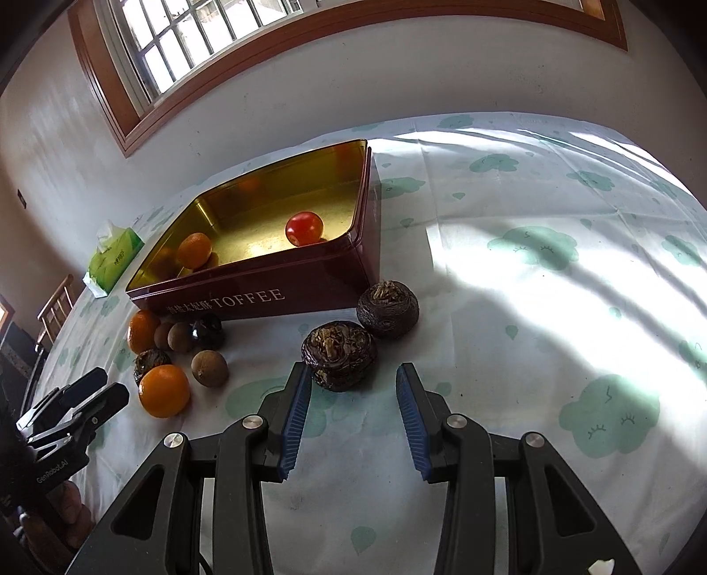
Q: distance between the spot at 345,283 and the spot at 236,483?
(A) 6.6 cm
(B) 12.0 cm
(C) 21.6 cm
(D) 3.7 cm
(B) 12.0 cm
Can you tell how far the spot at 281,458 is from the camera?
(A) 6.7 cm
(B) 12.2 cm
(A) 6.7 cm
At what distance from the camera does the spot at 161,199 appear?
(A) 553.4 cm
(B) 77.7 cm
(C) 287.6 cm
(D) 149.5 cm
(B) 77.7 cm
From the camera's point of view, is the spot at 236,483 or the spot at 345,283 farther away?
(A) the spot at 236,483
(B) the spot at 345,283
(B) the spot at 345,283
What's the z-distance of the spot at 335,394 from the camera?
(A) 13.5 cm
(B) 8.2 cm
(A) 13.5 cm
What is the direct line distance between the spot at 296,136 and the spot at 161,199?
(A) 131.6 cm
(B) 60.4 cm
(B) 60.4 cm
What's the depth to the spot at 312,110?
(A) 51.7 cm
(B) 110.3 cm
(A) 51.7 cm
